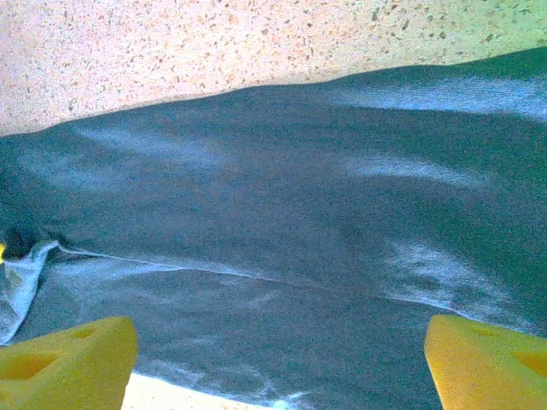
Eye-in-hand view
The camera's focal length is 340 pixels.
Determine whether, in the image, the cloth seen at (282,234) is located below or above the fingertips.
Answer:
Above
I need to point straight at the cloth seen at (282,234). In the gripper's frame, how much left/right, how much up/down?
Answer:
Right: 0.1 inches, then down: 1.3 inches
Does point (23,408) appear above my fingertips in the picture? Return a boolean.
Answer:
False
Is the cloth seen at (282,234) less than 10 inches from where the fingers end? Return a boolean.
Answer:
True
